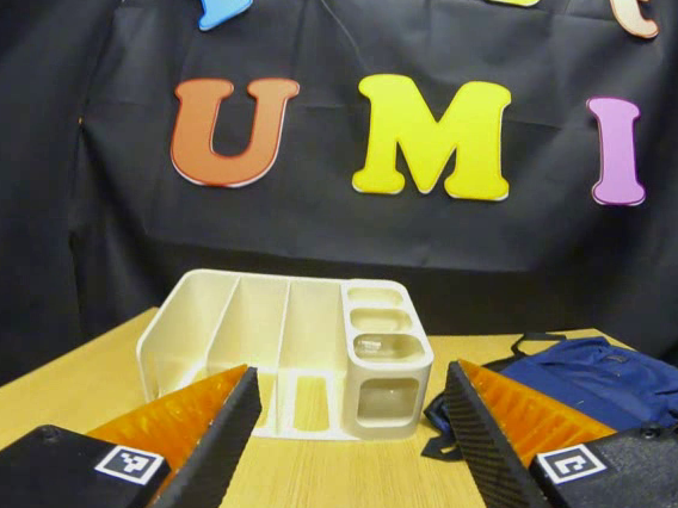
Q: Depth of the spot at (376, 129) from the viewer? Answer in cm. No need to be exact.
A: 76
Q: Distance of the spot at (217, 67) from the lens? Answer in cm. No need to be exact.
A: 78
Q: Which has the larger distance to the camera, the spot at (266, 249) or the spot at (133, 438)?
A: spot at (266, 249)
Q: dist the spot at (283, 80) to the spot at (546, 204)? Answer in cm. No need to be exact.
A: 67
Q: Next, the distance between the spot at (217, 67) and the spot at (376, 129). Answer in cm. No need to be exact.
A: 43
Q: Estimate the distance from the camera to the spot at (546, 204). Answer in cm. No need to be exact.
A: 71
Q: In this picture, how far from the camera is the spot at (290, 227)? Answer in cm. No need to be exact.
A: 81
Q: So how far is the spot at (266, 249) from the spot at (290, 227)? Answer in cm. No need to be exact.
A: 8
